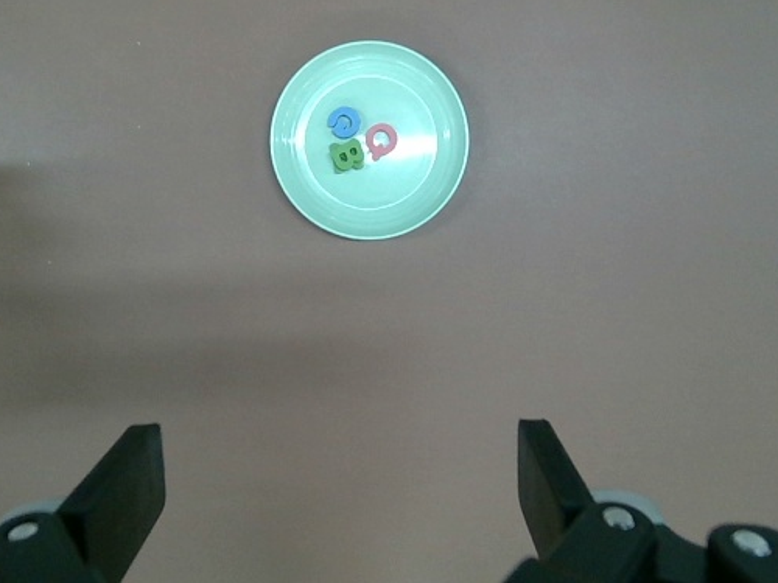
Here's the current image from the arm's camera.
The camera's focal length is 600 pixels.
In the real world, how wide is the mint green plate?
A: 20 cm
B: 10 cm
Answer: A
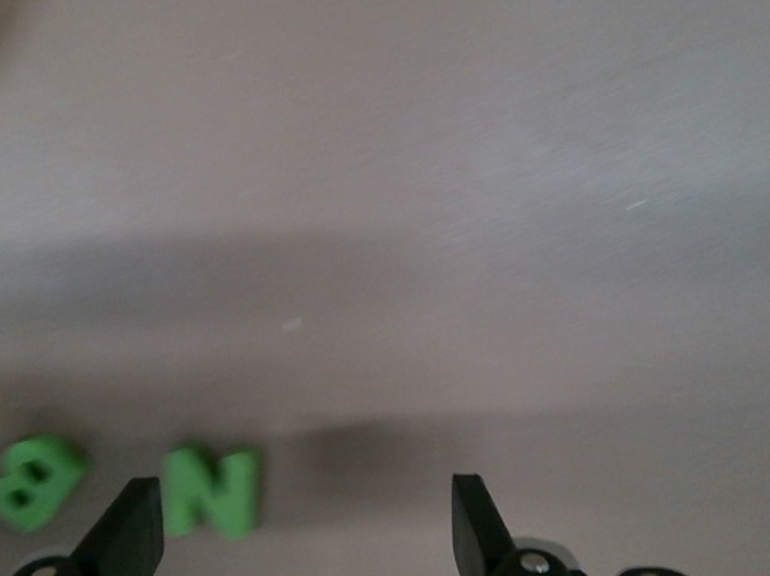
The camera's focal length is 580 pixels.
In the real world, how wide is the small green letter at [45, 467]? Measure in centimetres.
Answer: 3 cm.
